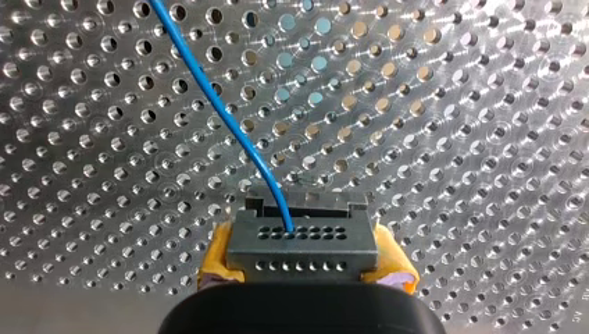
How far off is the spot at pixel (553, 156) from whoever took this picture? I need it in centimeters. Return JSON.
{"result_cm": 25.6}
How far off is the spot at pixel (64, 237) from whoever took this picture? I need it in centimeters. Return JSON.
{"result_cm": 29.4}
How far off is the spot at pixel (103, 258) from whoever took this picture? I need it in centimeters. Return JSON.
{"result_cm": 30.0}
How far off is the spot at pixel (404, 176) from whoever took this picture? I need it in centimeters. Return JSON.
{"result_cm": 26.7}
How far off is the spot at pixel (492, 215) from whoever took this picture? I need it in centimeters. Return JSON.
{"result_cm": 27.4}
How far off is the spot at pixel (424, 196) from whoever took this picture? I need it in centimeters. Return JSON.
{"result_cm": 27.1}
